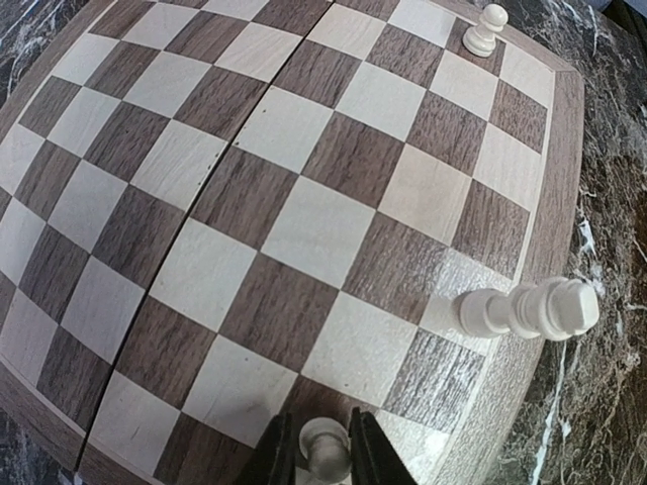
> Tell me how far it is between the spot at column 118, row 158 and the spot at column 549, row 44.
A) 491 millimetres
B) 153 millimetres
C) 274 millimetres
C
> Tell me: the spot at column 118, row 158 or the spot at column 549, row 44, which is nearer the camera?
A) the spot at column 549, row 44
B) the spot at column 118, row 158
B
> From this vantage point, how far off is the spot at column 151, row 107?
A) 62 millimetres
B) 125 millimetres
B
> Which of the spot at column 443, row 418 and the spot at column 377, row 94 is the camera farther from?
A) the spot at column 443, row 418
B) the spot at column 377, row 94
B
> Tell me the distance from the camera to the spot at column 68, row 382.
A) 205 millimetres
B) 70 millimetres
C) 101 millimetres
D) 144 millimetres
C
